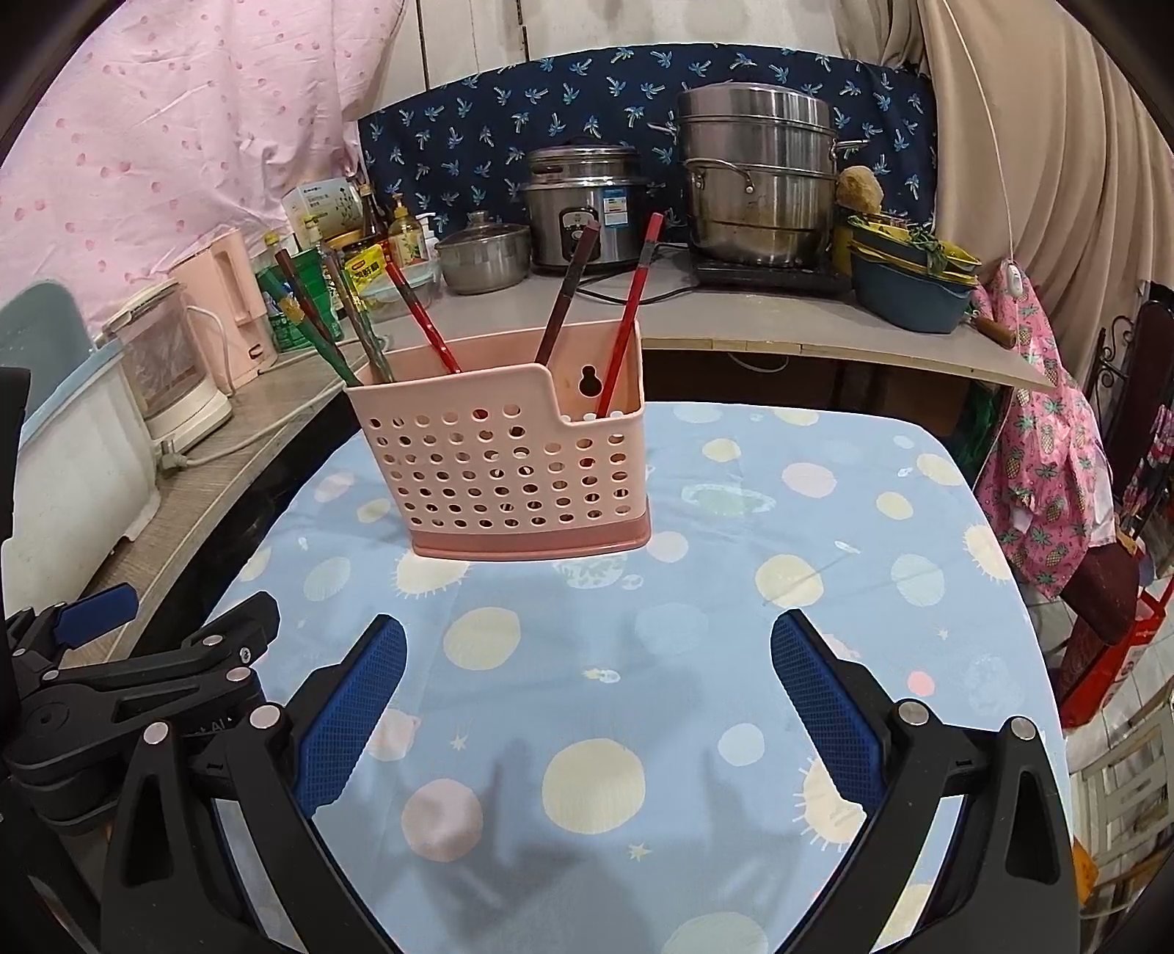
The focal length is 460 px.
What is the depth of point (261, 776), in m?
0.047
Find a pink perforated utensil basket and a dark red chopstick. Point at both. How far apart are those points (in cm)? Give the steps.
Pink perforated utensil basket: pixel (491, 459), depth ≈ 27.5 cm
Dark red chopstick: pixel (588, 236), depth ≈ 20.4 cm
Gap across the image ≈ 12.4 cm
Depth gap = 27.5 − 20.4 = 7.1 cm
Total distance = √(gap across the image² + depth gap²) = √(12.4² + 7.1²) = 14.3 cm
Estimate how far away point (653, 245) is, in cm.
25.4
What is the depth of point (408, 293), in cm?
27.2
